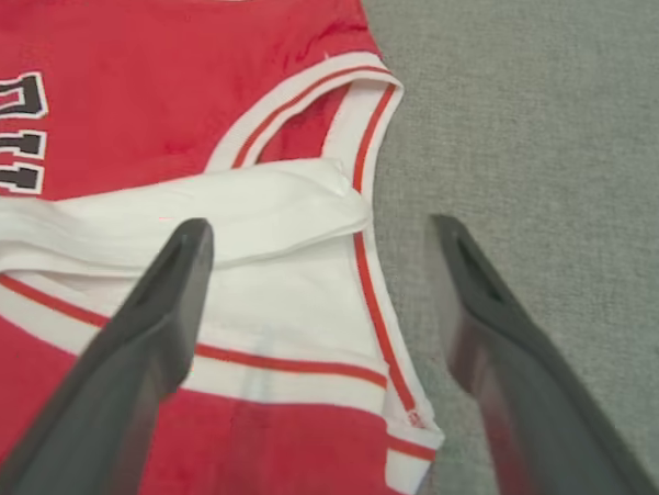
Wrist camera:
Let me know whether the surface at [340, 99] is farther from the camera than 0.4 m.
no
